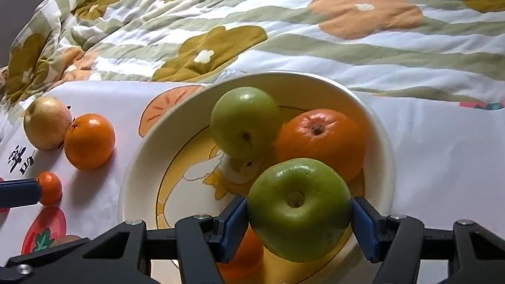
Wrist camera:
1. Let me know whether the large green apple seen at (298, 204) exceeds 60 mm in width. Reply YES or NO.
NO
